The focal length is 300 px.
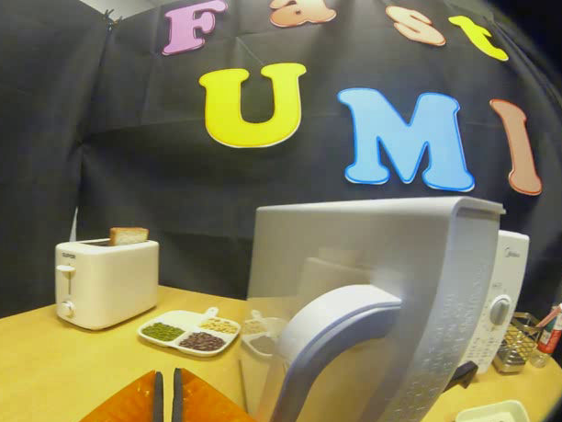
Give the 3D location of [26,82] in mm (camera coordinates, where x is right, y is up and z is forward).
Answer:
(-728, 532, 623)

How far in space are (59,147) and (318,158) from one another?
79.1cm

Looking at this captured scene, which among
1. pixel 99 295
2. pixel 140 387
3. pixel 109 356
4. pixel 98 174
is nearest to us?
pixel 140 387

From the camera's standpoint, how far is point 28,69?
0.62 m

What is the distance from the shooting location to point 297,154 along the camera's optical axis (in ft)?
2.48

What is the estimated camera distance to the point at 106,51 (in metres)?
0.94

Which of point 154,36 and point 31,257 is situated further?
point 154,36

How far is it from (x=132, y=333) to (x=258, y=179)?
50.8cm

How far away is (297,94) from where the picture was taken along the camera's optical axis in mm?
777

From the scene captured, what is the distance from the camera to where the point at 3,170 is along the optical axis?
0.57 m

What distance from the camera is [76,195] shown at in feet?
2.73

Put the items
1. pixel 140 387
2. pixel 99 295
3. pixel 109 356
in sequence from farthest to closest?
1. pixel 99 295
2. pixel 109 356
3. pixel 140 387

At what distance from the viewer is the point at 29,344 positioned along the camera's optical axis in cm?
28.9

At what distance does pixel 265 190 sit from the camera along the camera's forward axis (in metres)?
0.76

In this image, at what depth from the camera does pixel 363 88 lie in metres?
0.74

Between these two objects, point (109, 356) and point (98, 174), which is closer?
point (109, 356)

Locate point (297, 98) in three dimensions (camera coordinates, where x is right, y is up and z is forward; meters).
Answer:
(0.070, 0.345, 0.775)

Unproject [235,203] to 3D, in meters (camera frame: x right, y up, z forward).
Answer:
(-0.114, 0.022, 0.762)

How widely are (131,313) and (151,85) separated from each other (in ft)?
2.70

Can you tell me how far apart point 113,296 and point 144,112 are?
0.70 metres

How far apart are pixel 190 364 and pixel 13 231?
702mm

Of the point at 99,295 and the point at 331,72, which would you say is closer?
the point at 99,295

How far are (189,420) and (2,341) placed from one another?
450mm
